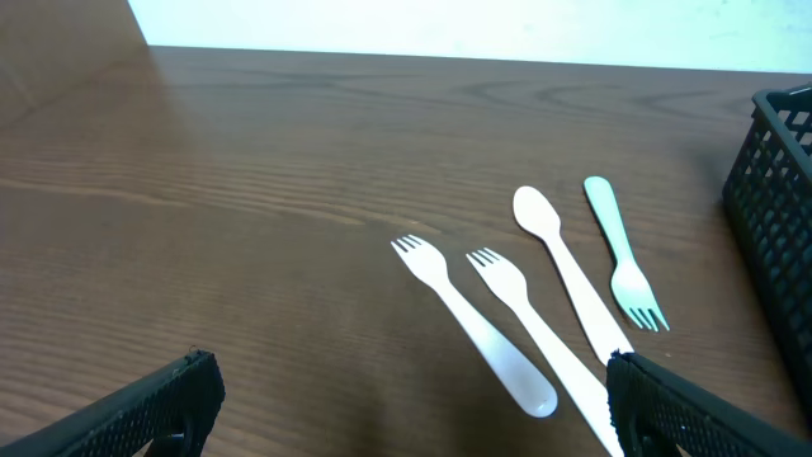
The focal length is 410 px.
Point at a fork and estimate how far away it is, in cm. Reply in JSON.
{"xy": [525, 382], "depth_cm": 23.5}
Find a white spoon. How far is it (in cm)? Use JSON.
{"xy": [537, 216], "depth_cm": 32.9}
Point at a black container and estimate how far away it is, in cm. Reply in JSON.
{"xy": [768, 185], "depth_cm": 27.8}
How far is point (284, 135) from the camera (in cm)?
43.9
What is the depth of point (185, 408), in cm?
8.2
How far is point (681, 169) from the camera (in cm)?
37.5
